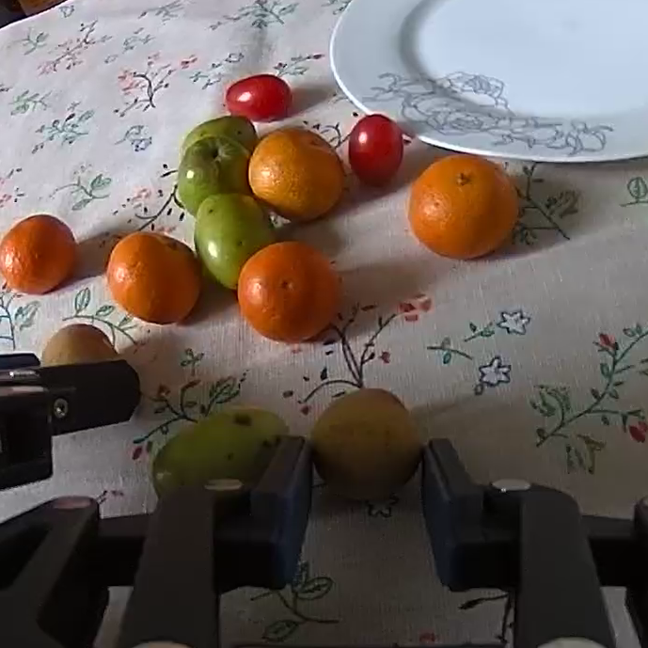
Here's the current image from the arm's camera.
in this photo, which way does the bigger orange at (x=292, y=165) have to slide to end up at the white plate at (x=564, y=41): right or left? right
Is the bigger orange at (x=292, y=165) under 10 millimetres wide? no
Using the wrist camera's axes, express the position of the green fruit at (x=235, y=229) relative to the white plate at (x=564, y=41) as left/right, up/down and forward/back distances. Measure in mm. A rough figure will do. left: 129 millimetres / down: 89 millimetres / back: 62 millimetres
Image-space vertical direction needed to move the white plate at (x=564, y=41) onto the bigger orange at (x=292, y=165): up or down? down
